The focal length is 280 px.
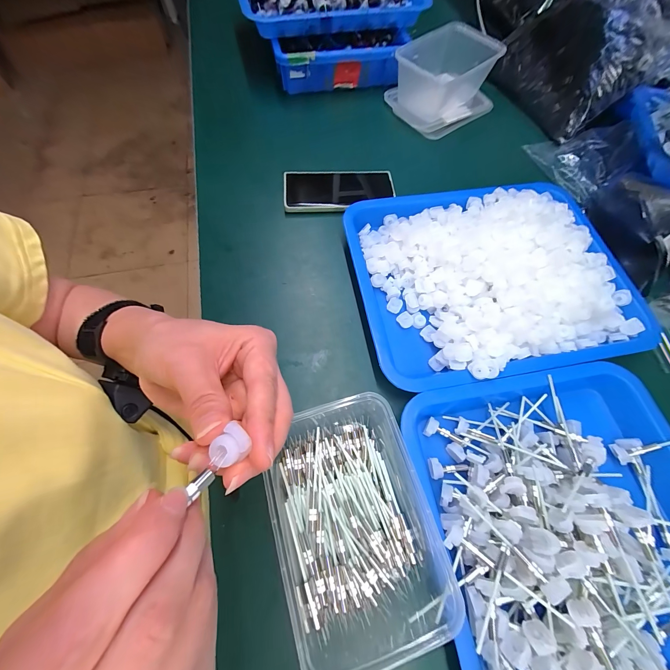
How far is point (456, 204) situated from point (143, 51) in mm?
1416

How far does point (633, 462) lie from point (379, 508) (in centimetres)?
25.9

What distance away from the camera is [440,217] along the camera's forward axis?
1.196 ft

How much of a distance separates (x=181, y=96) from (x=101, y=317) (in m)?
1.476

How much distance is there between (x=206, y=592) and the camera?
0.319ft

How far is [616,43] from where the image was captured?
41.7cm

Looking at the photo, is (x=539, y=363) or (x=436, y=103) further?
(x=436, y=103)

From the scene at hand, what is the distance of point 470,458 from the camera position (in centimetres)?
26.7

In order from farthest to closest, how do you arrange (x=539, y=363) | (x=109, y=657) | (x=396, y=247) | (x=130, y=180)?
(x=130, y=180) → (x=396, y=247) → (x=539, y=363) → (x=109, y=657)

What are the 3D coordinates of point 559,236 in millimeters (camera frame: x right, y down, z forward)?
(260, -114, 326)

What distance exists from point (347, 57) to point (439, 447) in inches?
23.60

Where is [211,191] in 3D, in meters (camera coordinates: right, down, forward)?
(-0.187, -0.217, 0.427)

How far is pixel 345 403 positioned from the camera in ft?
0.807

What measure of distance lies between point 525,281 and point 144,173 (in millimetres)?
1562

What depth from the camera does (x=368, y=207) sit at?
375 mm

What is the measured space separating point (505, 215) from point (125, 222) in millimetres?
1426

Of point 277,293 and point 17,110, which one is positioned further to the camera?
point 17,110

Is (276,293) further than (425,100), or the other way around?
(425,100)

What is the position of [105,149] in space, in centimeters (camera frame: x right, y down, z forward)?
(-101.1, -82.0, 124.6)

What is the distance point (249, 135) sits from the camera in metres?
0.461

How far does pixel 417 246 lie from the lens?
0.348 metres

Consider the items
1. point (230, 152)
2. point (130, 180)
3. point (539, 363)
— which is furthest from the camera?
point (130, 180)

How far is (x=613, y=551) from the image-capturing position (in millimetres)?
212
